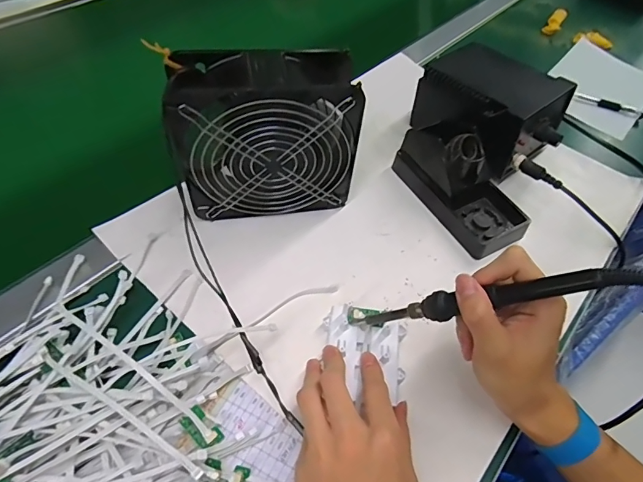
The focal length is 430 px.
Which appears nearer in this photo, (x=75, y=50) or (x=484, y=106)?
(x=484, y=106)

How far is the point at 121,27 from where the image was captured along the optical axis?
37.36 inches

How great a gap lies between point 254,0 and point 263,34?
0.222ft

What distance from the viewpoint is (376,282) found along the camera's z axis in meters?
0.406

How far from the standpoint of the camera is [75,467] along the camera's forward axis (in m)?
0.290

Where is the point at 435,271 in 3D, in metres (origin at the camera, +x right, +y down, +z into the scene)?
(0.112, 0.030, 0.415)

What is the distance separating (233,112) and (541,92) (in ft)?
1.081

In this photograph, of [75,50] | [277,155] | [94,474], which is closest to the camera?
[94,474]

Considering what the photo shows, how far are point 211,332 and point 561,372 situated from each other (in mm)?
433

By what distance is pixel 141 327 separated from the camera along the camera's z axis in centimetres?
36.2

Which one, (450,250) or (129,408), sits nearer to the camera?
(129,408)

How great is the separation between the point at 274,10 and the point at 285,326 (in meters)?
0.808

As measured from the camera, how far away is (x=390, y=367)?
34.1cm

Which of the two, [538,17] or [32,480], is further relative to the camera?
[538,17]

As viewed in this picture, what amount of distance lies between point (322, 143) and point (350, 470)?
25.0 cm

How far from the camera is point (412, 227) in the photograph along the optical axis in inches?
17.74

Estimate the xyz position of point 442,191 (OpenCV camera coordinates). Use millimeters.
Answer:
(129, -52, 448)

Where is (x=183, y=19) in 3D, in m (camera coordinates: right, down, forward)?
(-0.283, -0.461, 0.938)

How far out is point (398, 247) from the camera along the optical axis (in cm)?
43.3

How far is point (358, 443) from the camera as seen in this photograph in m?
0.259

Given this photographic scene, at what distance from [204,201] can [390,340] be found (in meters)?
0.210

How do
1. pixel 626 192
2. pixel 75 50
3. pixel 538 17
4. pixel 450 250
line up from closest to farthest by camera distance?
1. pixel 450 250
2. pixel 626 192
3. pixel 538 17
4. pixel 75 50

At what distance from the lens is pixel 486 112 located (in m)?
0.453
